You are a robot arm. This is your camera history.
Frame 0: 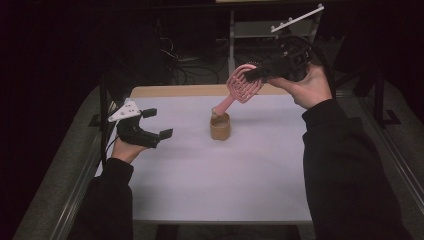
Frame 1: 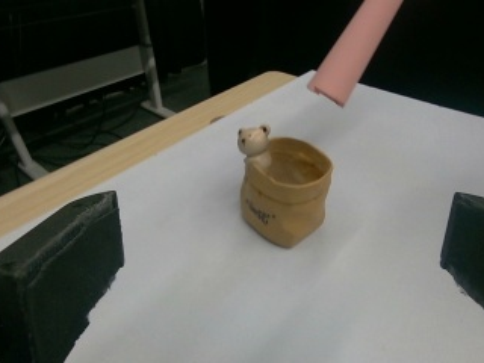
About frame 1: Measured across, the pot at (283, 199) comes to 8.1 centimetres.
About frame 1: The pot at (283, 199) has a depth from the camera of 27.3 centimetres.
